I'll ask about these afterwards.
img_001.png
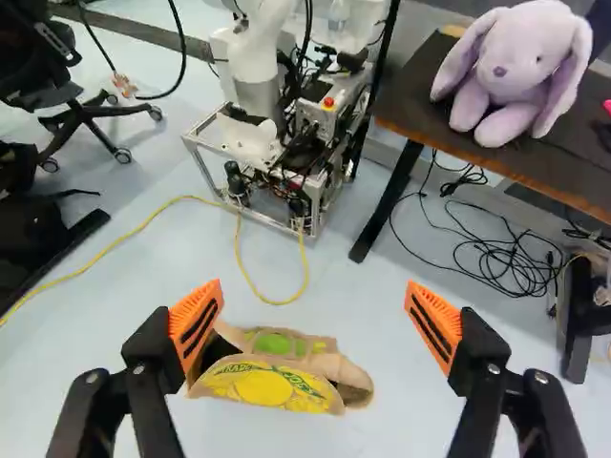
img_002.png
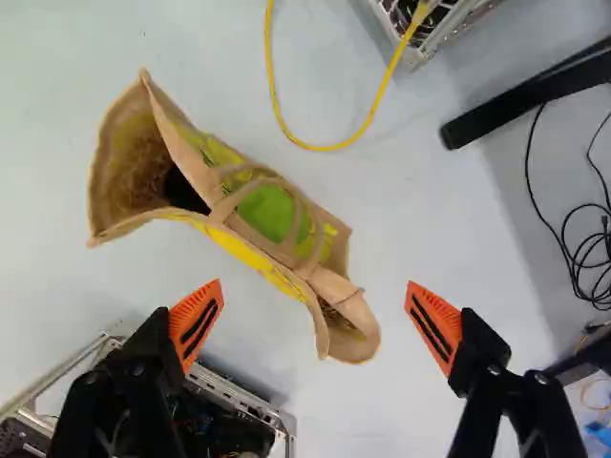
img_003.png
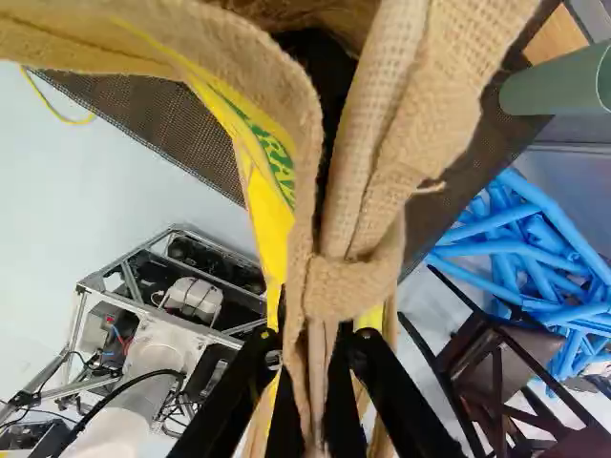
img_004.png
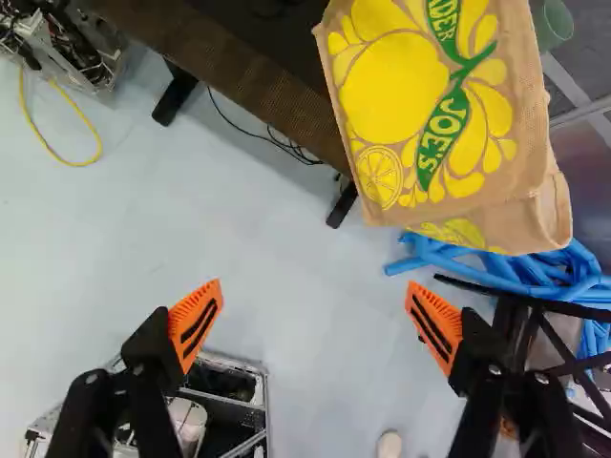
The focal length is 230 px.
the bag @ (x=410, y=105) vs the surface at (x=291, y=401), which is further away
the surface at (x=291, y=401)
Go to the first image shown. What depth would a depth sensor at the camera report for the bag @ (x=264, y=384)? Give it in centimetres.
approximately 62.8 cm
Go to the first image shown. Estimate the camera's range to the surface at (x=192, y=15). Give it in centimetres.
approximately 226.1 cm
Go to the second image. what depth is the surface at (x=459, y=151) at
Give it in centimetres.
approximately 59.1 cm
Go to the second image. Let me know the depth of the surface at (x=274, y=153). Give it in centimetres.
approximately 56.1 cm
